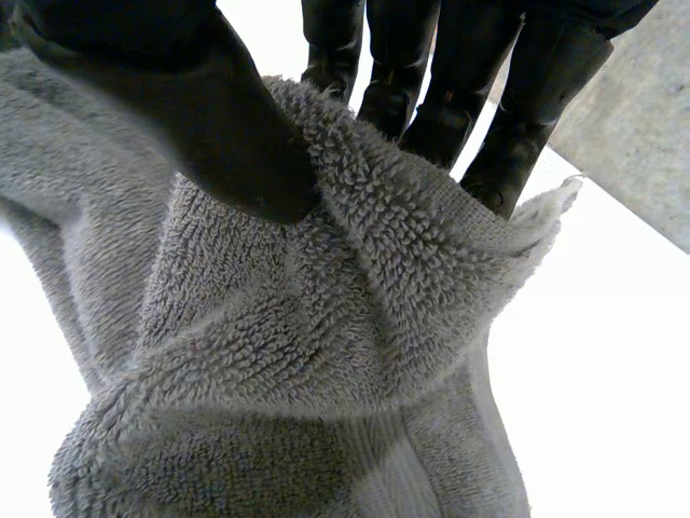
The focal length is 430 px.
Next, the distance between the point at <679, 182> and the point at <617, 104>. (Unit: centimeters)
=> Roughly 13.6 centimeters
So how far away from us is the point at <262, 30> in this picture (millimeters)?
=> Roughly 619 millimeters
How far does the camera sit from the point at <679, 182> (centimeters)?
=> Roughly 56.1 centimeters
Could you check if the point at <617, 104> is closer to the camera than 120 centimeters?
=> Yes
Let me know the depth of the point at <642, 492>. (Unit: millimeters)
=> Roughly 360 millimeters
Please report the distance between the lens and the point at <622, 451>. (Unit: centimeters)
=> Roughly 37.8 centimeters
